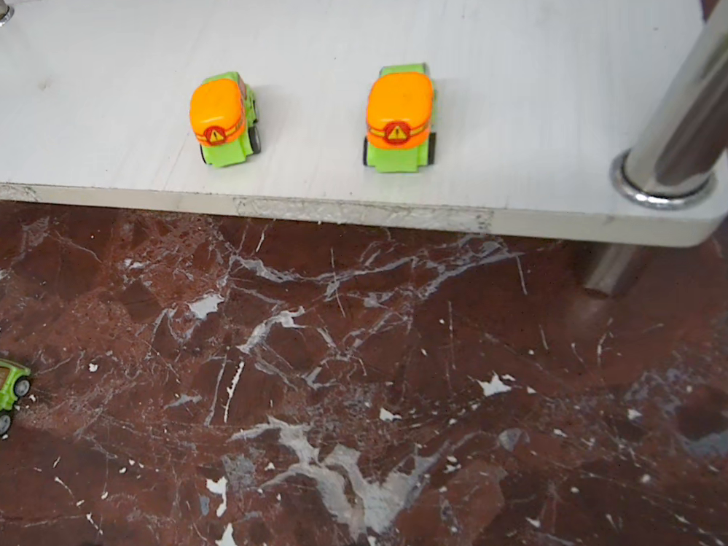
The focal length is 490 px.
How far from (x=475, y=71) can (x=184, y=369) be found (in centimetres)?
21.0

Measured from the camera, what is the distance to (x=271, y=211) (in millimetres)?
248

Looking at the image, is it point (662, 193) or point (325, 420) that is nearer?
point (662, 193)

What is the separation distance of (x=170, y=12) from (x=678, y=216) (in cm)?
31.6

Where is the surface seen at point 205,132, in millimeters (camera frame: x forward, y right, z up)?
(225, -76, 63)

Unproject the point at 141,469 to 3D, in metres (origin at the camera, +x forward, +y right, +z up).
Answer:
(0.237, -0.116, -0.097)

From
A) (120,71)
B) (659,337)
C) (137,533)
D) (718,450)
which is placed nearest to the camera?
(137,533)

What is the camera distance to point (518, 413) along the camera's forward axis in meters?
0.251

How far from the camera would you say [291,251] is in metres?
0.304

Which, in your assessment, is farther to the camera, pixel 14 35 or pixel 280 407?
pixel 14 35

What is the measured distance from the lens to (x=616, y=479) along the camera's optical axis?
9.34 inches

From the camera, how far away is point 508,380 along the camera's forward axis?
259 mm

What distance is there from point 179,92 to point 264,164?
9.0cm

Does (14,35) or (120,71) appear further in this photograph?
(14,35)

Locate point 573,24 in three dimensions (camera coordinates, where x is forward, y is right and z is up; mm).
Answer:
(283, 94, 112)

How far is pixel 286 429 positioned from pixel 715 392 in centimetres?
17.9

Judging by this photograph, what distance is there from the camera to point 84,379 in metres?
0.264

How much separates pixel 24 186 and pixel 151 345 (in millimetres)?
125

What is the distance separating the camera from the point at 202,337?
0.275 m

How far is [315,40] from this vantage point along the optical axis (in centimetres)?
30.1

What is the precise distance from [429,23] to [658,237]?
0.152m

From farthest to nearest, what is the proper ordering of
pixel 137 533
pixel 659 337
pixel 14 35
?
pixel 14 35 → pixel 659 337 → pixel 137 533

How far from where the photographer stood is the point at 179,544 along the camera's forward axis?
219 millimetres
